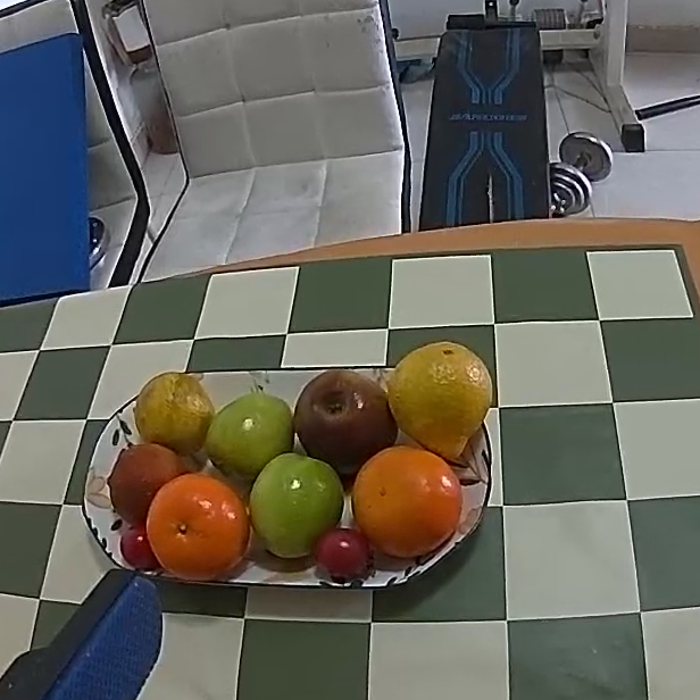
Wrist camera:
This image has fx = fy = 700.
> When the plate at (263, 567) is moved to the big orange at (407, 496), does it go right or left in the photo?
right
> Moving the big orange at (407, 496) horizontally to reach the green apple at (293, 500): right or left?
left
> Compared with 12 centimetres, is the big orange at (407, 496) wider? Return a boolean.
false
> I need to know whether the green apple is narrow enough for fingers that open to 10 centimetres. Is it? Return a boolean.
true
